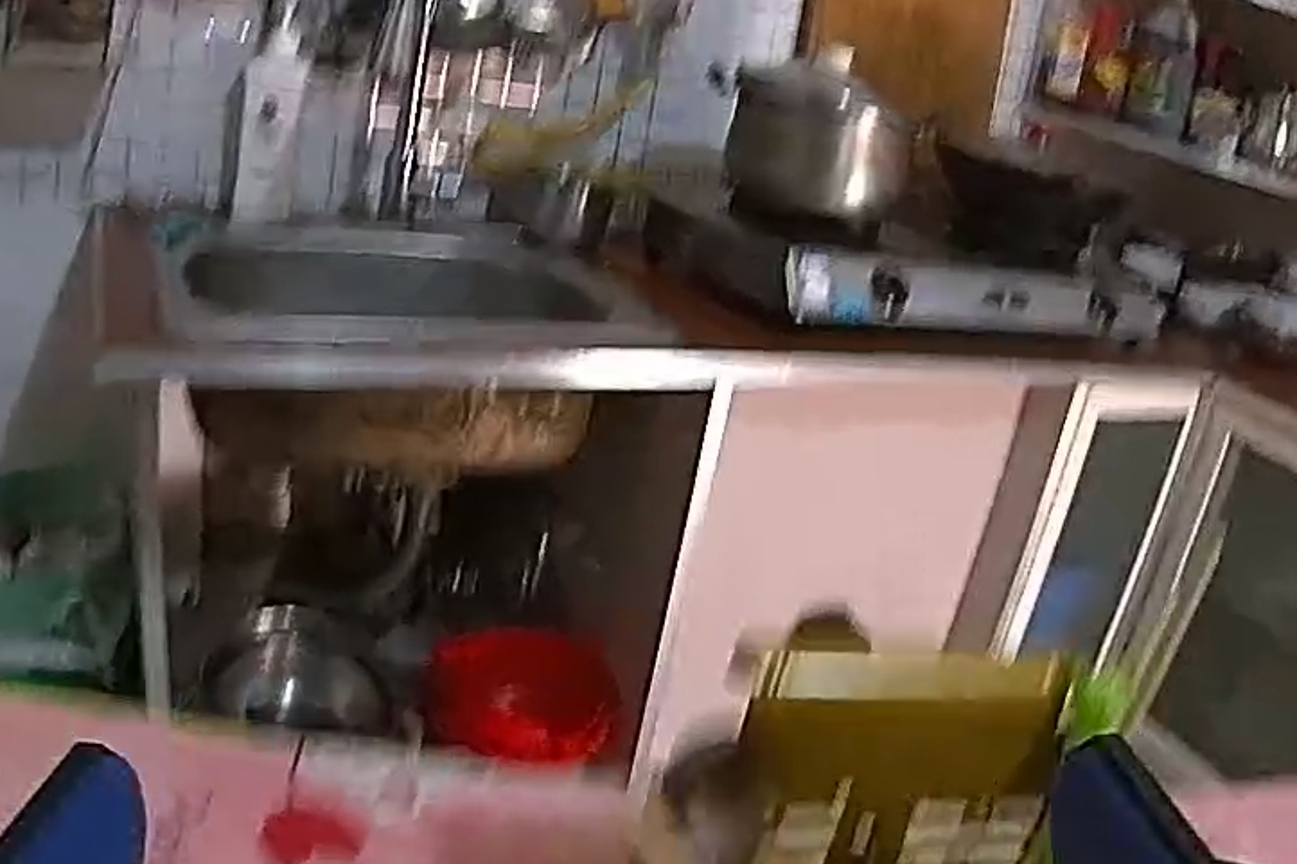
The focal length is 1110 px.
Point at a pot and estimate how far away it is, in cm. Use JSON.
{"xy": [816, 146], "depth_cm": 131.0}
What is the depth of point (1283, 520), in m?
1.424
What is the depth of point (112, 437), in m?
1.473
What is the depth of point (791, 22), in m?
1.651
